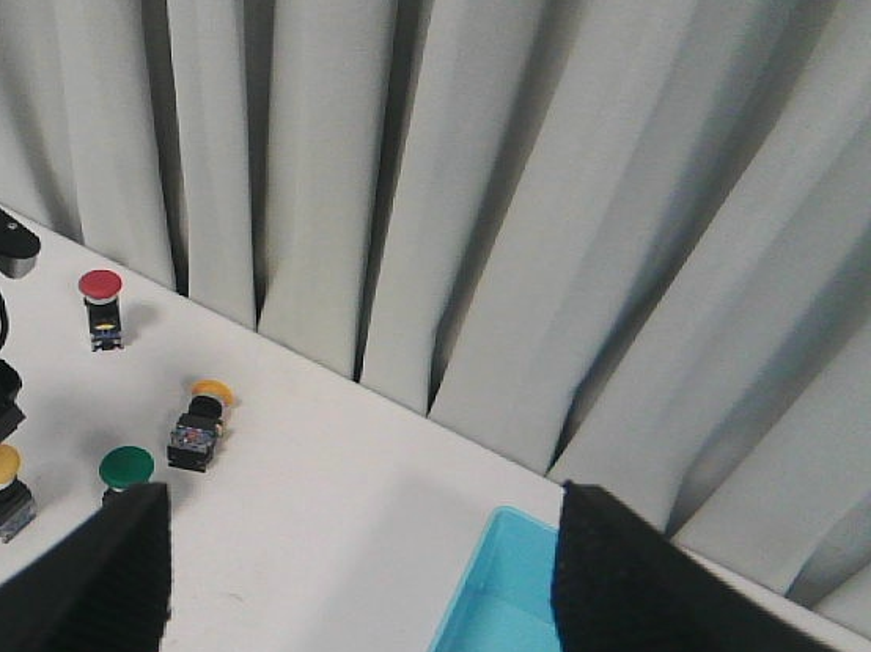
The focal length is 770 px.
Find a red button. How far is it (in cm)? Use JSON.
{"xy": [101, 285], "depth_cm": 72.3}
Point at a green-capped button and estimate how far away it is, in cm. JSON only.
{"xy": [128, 465], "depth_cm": 58.5}
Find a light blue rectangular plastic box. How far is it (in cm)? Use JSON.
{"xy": [496, 641], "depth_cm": 59.8}
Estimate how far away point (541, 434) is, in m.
0.70
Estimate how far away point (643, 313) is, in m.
0.59
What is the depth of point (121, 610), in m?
0.09
